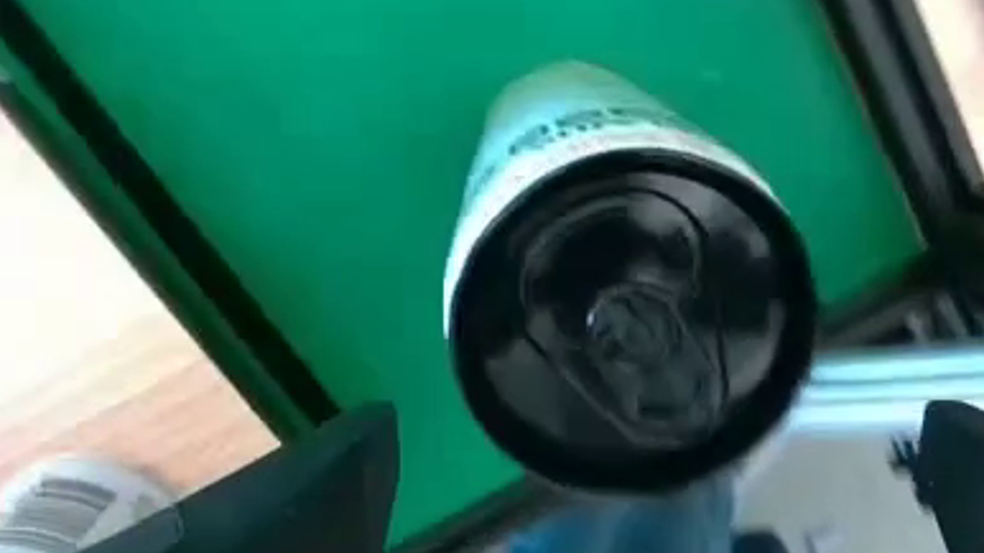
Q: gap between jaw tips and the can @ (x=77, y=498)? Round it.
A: 8 inches
